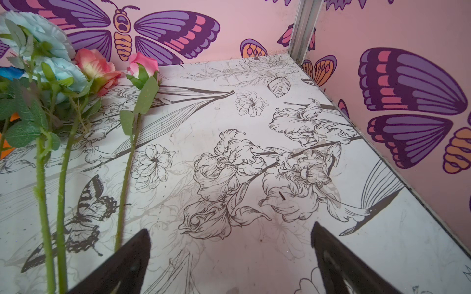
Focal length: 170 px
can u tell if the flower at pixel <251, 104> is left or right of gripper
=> Right
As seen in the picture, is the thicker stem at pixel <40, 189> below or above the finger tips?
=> Above
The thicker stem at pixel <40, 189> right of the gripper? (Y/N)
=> N
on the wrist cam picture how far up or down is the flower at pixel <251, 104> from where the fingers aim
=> 0.015 metres up
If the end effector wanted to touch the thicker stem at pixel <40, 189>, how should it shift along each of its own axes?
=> 0.184 metres left; 0.023 metres down; 0.065 metres forward
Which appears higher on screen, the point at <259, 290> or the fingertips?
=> The fingertips
